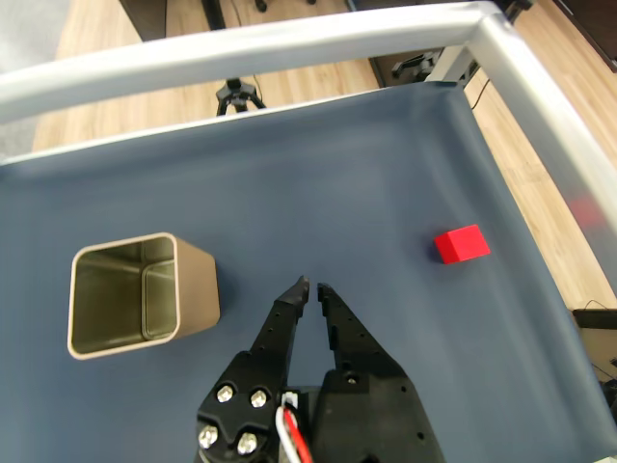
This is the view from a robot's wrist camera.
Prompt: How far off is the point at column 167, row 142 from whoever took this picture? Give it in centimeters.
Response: Looks like 25.9 centimeters.

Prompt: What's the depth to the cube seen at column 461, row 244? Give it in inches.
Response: 8.5 inches, roughly.

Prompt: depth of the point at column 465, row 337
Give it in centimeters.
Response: The camera is 21.3 centimeters from the point at column 465, row 337.

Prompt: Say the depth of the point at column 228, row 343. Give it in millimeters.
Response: Around 211 millimeters.

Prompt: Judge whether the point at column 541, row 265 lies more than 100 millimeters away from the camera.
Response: yep

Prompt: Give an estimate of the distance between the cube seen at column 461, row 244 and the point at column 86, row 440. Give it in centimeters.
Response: Straight line: 35.9 centimeters.

